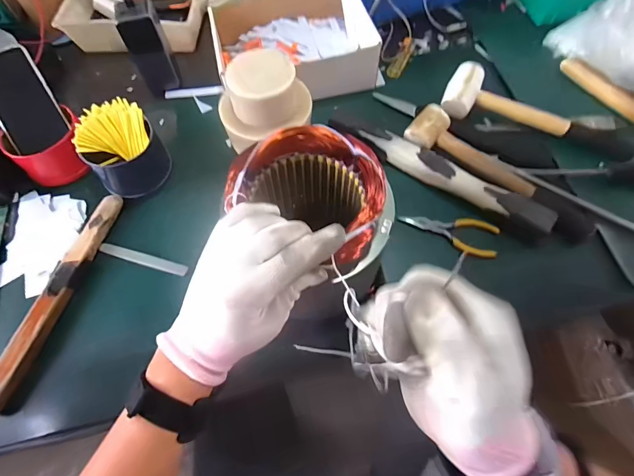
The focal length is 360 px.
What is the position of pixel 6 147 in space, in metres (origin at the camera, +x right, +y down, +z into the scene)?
(-0.430, -0.126, 0.482)

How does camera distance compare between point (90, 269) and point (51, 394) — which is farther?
point (90, 269)

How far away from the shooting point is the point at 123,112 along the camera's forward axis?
0.478 m

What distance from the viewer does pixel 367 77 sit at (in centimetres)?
58.0

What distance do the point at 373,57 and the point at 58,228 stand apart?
1.703ft

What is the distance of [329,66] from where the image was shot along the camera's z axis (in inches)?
22.49

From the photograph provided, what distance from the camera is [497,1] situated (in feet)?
2.263

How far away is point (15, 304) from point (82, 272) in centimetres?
8.8

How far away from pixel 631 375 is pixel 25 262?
1.436m

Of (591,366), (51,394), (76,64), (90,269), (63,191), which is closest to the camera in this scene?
(51,394)

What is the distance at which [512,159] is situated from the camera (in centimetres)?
53.6

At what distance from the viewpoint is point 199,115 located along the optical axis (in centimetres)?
59.5

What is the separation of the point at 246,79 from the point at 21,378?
41.7cm

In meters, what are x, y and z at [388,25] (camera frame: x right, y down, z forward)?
(0.129, -0.388, 0.665)

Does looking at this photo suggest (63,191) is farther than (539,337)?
No

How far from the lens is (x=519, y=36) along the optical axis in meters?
0.662

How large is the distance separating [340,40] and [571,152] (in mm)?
394

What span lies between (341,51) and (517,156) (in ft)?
1.056

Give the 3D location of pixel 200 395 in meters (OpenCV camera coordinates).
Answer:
(-0.093, 0.125, 0.288)

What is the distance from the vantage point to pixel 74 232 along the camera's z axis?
485 mm

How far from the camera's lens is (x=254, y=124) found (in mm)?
428

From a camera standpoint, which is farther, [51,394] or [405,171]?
[405,171]

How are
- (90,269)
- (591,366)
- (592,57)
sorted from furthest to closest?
1. (591,366)
2. (592,57)
3. (90,269)
